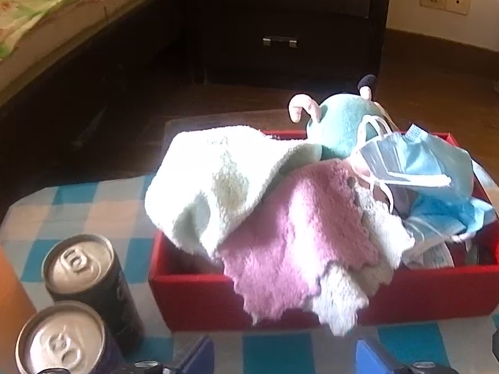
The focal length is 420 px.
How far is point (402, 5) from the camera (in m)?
1.20
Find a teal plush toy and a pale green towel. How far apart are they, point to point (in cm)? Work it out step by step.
Teal plush toy: at (339, 124), depth: about 33.6 cm
Pale green towel: at (221, 183), depth: about 29.0 cm
Offset in the image plane: about 10.6 cm
Depth offset = 33.6 - 29.0 = 4.6 cm
Straight-line distance = sqrt(offset in the image plane^2 + depth offset^2) = sqrt(10.6^2 + 4.6^2) = 11.6 cm
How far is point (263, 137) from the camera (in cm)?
31.8
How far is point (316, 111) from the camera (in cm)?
34.1
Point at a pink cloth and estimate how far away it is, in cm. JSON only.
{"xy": [289, 239], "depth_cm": 28.5}
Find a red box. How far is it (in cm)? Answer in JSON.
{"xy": [430, 299], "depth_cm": 31.4}
